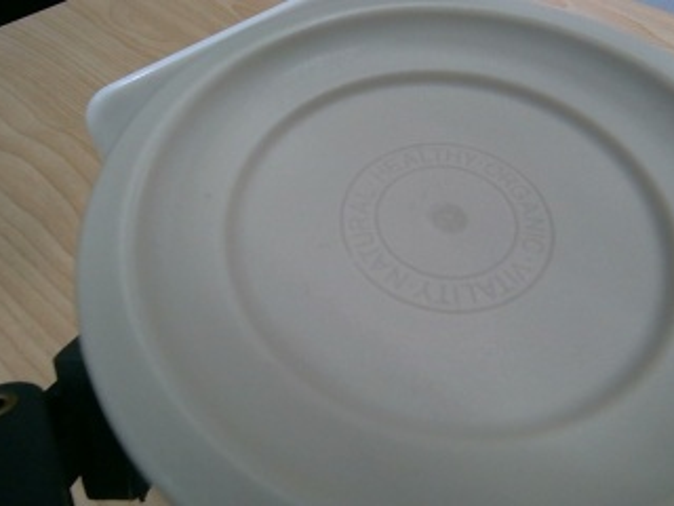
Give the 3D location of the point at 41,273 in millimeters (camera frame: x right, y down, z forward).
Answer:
(-132, 9, 214)

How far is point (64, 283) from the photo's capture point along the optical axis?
0.210 meters

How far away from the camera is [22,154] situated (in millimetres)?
263

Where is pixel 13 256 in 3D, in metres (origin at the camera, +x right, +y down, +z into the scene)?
(-0.148, 0.001, 0.221)

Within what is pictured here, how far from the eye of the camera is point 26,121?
0.280 m

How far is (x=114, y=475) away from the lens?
0.064 metres

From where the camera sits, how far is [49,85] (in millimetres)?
300

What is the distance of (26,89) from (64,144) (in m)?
0.068

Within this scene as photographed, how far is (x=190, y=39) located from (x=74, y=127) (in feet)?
0.336

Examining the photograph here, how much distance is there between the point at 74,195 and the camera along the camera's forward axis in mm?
242

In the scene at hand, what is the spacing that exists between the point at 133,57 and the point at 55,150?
0.091 metres

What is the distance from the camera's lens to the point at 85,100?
28.9 centimetres

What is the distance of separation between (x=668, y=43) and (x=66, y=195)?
0.385 meters

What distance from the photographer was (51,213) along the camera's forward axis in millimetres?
235

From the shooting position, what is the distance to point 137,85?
12.5 centimetres

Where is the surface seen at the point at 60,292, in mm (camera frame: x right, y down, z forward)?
(-120, 17, 208)
